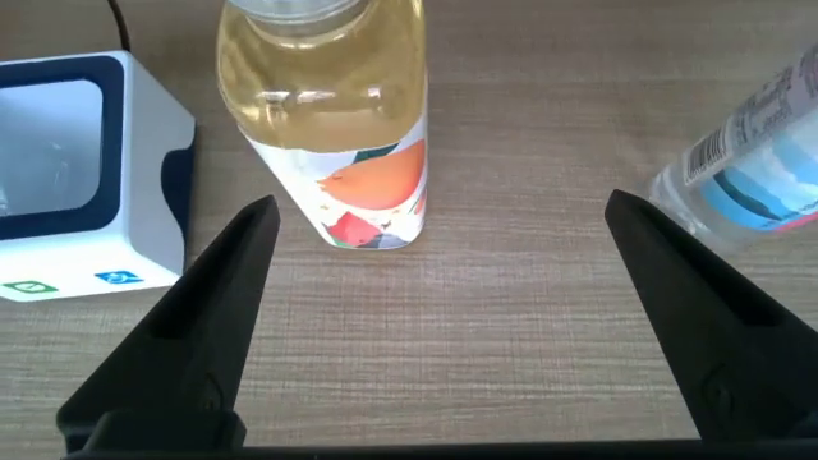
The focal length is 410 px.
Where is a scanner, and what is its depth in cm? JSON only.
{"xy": [77, 230], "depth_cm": 17.4}
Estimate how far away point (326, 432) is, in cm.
19.4
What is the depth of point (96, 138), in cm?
19.0
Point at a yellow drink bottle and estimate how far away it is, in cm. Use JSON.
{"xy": [335, 141], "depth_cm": 11.2}
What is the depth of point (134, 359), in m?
0.067
